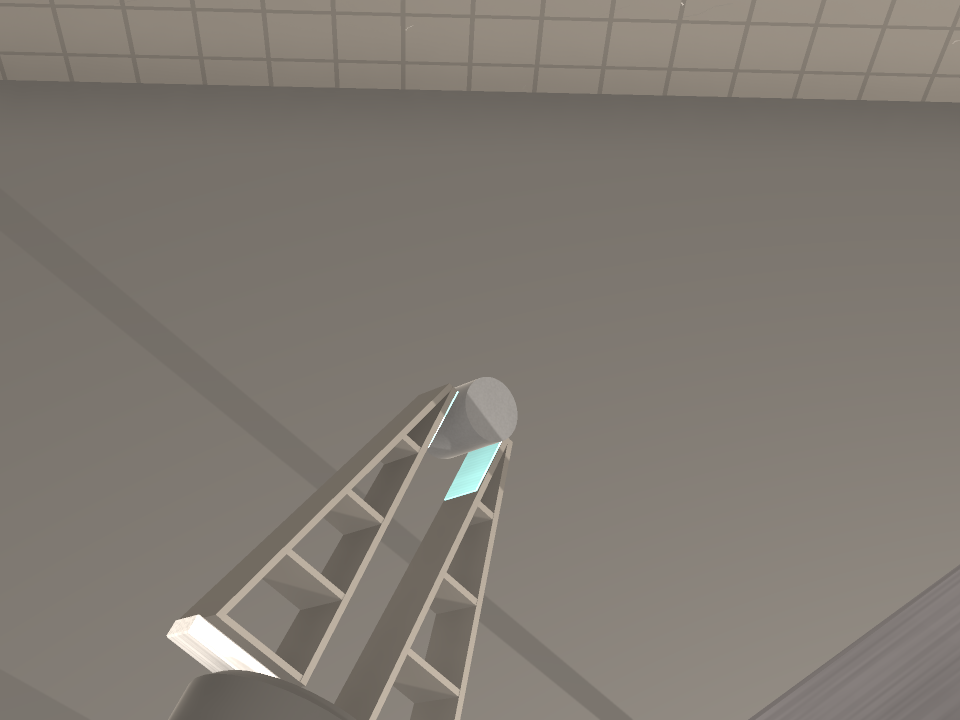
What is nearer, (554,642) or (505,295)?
(554,642)

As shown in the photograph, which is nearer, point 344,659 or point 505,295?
point 344,659

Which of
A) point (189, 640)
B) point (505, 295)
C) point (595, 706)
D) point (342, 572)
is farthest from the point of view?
point (505, 295)

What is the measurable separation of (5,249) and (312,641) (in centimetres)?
30.4

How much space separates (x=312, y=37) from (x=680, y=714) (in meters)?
0.331

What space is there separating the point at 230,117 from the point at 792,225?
0.254m

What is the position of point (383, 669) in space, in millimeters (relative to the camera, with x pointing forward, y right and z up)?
(460, -28, -89)

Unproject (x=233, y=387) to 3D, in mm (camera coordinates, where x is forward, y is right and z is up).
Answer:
(646, -99, -11)

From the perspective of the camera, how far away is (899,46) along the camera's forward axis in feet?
2.335

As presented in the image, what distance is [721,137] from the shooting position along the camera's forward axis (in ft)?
2.382

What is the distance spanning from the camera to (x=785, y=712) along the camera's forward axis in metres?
0.313

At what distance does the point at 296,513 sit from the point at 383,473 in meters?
0.035

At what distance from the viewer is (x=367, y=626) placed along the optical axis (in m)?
0.593

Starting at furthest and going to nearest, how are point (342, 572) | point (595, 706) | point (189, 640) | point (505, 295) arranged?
point (505, 295) → point (595, 706) → point (342, 572) → point (189, 640)

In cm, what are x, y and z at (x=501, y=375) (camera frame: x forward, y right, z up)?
(65.4, 0.9, -0.6)

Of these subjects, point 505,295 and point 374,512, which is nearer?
point 374,512

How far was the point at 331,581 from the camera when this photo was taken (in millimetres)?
466

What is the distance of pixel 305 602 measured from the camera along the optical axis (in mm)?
462

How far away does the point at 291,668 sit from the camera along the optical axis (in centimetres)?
43.5

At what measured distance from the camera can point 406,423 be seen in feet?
1.597

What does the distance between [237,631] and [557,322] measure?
27.5 cm

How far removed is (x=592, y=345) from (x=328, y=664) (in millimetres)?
174

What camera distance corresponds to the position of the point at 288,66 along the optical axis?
72.1 cm
